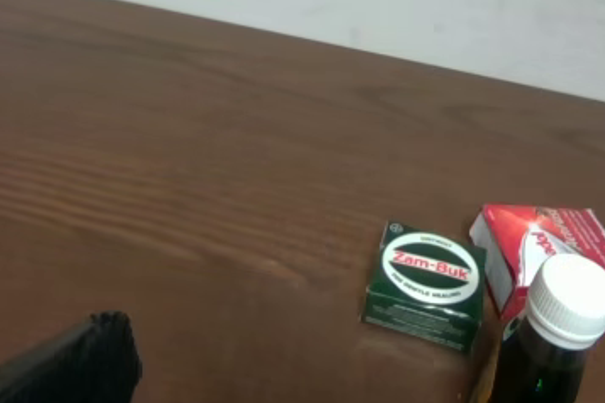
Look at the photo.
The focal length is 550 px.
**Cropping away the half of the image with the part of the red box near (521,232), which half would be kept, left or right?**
Left.

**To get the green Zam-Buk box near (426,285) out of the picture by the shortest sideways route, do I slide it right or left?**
Right.

